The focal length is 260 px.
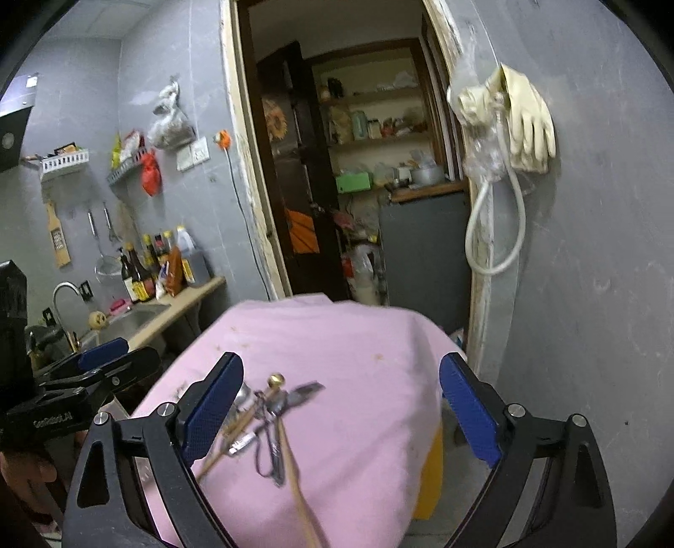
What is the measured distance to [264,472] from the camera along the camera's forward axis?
9.70 inches

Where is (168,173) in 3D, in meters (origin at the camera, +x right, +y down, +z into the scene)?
(-0.698, -0.457, 0.823)

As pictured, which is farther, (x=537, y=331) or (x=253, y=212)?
(x=253, y=212)

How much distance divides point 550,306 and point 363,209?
1.674 meters

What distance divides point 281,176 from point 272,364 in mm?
1417

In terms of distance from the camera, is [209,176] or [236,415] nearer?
[236,415]

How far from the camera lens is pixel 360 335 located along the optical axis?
480 millimetres

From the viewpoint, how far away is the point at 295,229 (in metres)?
1.699

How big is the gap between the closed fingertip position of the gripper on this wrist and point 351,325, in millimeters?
381

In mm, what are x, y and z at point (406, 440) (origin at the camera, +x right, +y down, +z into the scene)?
(83, 192, 269)

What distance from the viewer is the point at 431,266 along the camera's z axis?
1.116 meters

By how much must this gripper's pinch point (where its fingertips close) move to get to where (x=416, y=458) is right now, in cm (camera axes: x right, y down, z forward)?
(9.4, 17.7, 12.6)

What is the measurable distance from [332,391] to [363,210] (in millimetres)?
1783

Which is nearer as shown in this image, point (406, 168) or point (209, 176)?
point (209, 176)

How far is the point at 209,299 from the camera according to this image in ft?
3.404

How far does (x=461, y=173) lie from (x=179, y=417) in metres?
1.802

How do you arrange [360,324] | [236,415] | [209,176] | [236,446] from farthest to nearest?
[209,176]
[360,324]
[236,415]
[236,446]

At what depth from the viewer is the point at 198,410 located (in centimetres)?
6.9

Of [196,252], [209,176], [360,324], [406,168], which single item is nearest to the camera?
[360,324]

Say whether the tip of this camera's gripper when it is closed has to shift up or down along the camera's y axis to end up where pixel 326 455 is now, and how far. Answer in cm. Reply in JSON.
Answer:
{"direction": "down", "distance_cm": 17.0}

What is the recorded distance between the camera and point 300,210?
162.4cm

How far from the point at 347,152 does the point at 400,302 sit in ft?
4.420

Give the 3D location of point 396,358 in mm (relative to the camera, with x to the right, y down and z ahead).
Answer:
(94, 122, 407)

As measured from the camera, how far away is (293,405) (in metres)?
0.350

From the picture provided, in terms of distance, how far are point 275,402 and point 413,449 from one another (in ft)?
0.692

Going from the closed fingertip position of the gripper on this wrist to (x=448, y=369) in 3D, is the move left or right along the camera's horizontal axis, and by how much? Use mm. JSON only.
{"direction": "right", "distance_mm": 46}

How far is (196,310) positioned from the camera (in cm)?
92.3
